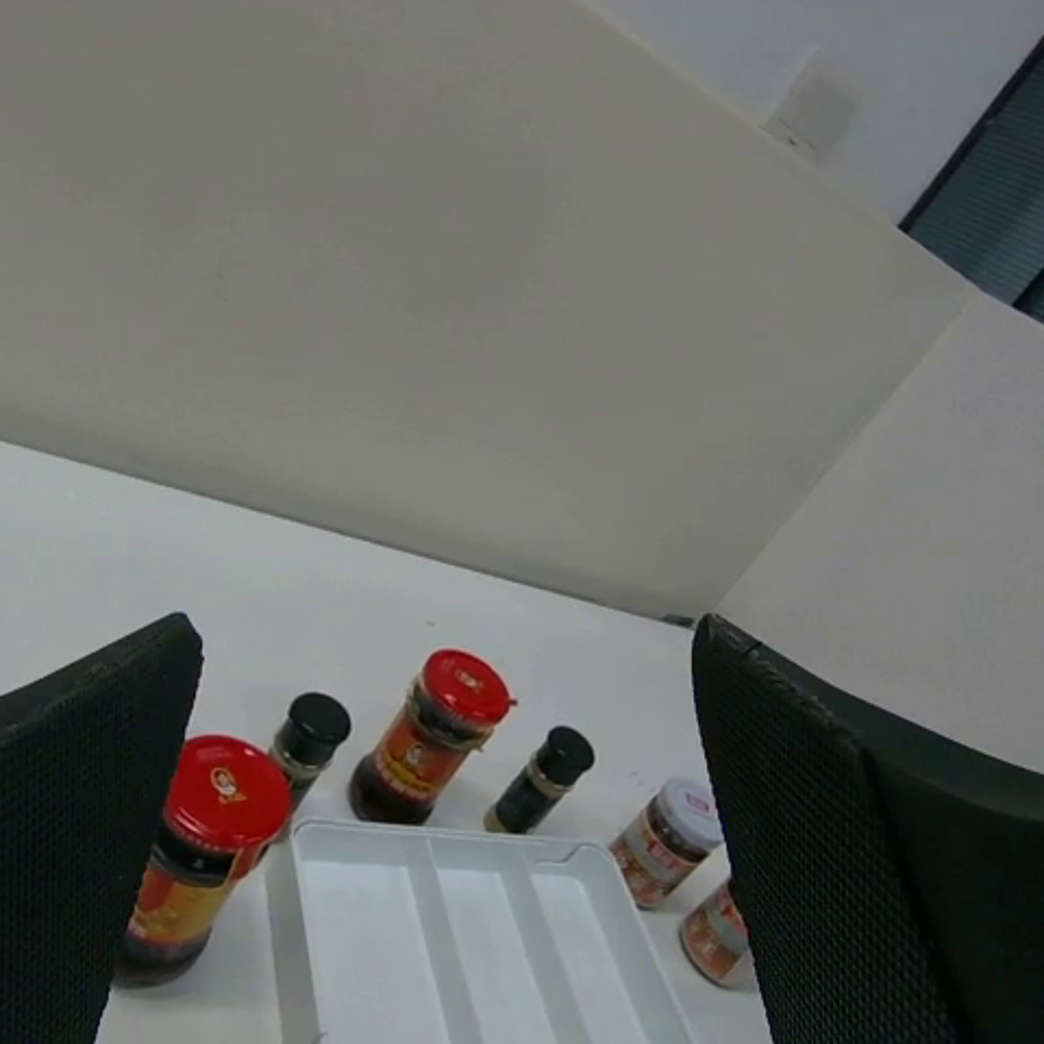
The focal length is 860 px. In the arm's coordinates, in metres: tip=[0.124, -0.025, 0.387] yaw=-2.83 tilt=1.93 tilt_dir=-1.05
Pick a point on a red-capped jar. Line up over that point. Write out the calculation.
Red-capped jar: pixel (203, 858)
Going straight down, the gripper lands: below the image
Offset right in the image ≈ 0.009 m
Offset up in the image ≈ 0.154 m
Image right, in the arm's axes = (cos(yaw), sin(yaw)) = (cos(-2.83), sin(-2.83)) = (-0.952, -0.307)
Image up, in the arm's axes = (-sin(yaw), cos(yaw)) = (0.307, -0.952)
Move = offset right × image right + offset up × image up = 0.009 × (-0.952, -0.307) + 0.154 × (0.307, -0.952) = (0.039, -0.149) m
Goal = tip + move = (0.124, -0.025) + (0.039, -0.149) = (0.163, -0.174) m
Length of the move = √(0.039² + (-0.149)²) = 0.154 m
Already lined up (within 0.02 m)? 0.154 ≥ 0.02, so no
